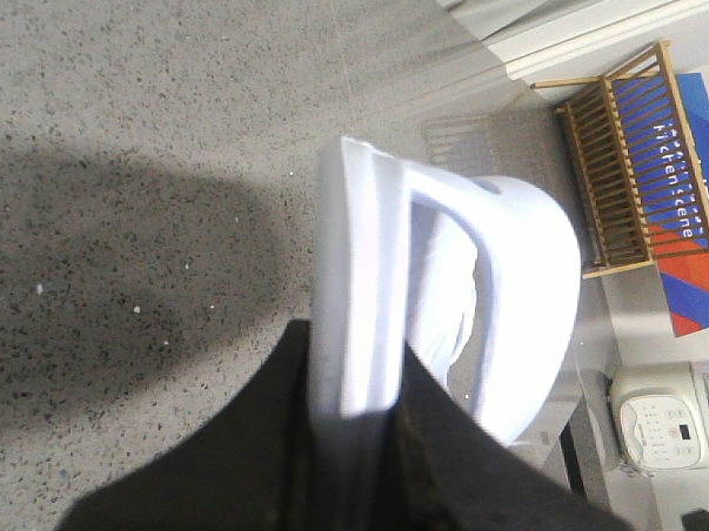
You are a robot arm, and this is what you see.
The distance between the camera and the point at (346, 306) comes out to 9 cm.
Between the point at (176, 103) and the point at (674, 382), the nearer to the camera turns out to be the point at (176, 103).
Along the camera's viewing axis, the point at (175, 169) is 31 cm out.
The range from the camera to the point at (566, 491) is 6 cm.
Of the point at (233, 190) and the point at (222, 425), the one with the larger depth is the point at (233, 190).
